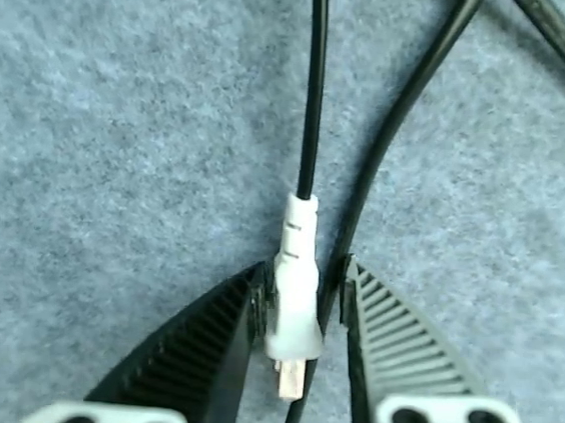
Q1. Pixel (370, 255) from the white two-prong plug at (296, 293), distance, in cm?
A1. 2.4 cm

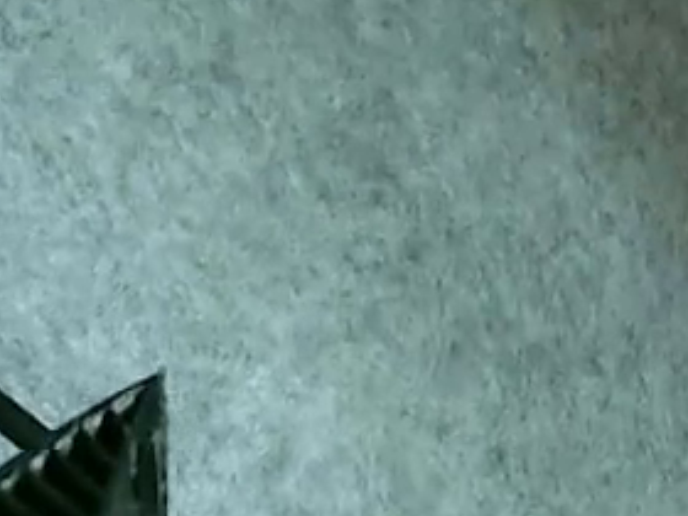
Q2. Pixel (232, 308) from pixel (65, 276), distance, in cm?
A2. 3.7 cm

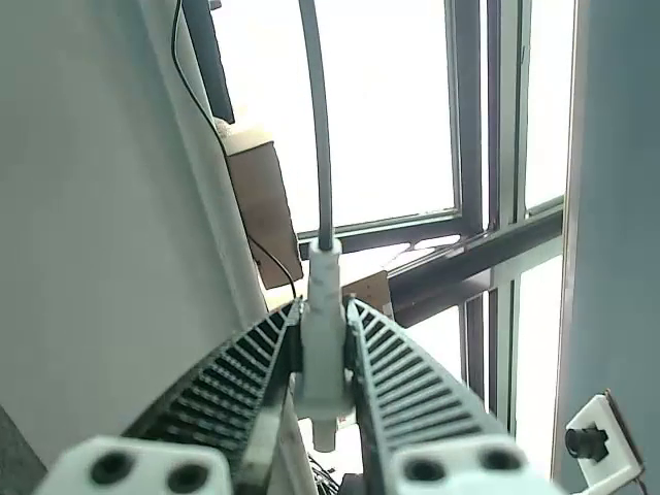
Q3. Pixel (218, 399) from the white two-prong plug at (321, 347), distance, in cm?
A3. 3.3 cm

